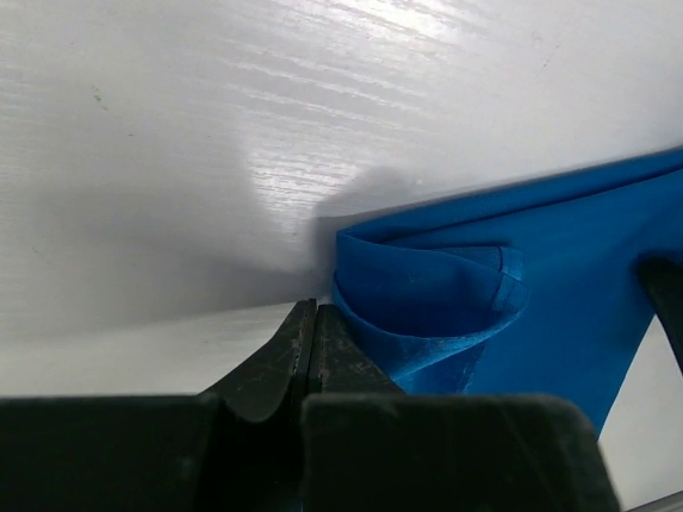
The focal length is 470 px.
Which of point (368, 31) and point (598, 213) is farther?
point (598, 213)

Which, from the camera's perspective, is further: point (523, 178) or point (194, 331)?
point (523, 178)

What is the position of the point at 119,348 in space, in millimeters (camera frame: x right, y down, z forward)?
(-67, 28, 139)

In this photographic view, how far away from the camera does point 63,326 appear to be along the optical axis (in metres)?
0.128

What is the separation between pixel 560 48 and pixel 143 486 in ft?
0.528

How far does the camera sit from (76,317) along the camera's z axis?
128 mm

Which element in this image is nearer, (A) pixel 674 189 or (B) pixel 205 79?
(B) pixel 205 79

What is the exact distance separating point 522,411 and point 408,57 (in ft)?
0.373

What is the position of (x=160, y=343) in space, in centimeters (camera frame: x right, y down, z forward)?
(-5.6, 2.7, 14.4)

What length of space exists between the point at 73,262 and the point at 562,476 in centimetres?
12.3

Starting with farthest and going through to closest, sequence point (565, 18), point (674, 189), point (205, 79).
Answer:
point (674, 189)
point (565, 18)
point (205, 79)

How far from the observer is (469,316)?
0.152 m

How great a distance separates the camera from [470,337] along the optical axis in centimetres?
14.3

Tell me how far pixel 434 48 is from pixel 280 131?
4.8cm

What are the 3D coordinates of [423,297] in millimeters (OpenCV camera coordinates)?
(26, 13, 150)

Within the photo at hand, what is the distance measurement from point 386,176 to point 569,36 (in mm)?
71

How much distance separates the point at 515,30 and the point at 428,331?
9.4cm

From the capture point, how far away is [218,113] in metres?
0.114

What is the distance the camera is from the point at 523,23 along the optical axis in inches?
5.30

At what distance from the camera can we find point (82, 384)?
140 mm

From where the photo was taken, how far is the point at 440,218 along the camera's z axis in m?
0.155

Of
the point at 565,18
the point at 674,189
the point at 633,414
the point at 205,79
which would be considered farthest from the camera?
the point at 633,414

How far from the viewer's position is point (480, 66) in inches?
5.38
